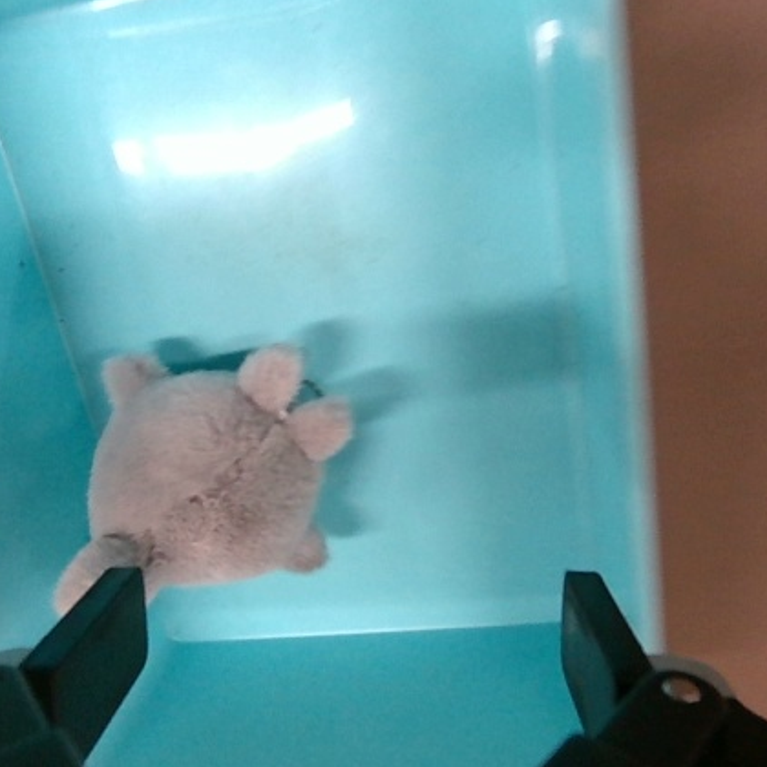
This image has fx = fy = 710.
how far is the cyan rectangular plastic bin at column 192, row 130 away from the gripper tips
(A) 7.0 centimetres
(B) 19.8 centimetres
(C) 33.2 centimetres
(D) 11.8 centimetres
B
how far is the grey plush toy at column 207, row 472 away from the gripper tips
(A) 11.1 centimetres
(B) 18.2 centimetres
A
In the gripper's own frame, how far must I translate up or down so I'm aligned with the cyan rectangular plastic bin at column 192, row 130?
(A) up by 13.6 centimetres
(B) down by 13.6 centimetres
A
